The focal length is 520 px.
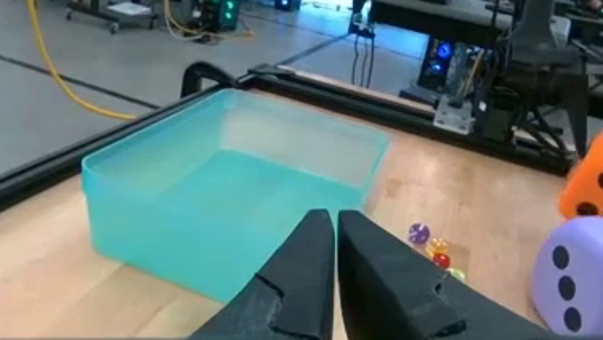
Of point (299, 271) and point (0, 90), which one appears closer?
point (299, 271)

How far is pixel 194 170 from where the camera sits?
512 millimetres

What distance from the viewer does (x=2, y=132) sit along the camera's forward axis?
2278 millimetres

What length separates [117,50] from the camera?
12.145 feet

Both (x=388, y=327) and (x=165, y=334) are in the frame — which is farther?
(x=165, y=334)

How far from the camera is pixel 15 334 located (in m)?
0.29

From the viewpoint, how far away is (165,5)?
434.8 cm

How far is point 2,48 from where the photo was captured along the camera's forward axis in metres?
3.25

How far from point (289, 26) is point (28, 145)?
10.429 feet

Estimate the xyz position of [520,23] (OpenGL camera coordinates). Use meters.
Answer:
(0.284, 0.191, -0.671)

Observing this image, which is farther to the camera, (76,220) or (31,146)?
(31,146)

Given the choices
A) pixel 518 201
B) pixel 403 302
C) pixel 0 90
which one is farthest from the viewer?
pixel 0 90

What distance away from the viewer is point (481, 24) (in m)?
1.07

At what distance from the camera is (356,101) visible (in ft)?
2.57

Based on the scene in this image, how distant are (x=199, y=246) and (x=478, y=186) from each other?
1.263 feet

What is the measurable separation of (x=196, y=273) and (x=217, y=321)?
30.1cm

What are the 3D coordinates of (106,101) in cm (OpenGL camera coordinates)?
(-108.1, 37.8, -282.6)

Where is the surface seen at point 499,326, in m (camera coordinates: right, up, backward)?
(0.023, -0.018, -0.062)

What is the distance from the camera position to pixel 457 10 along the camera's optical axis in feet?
3.62

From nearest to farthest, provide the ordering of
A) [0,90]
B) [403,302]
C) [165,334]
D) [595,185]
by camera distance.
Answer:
1. [403,302]
2. [165,334]
3. [595,185]
4. [0,90]

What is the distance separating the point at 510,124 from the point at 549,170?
0.259 feet

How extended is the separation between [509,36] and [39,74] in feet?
9.96

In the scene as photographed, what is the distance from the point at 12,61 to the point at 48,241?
3.27 metres
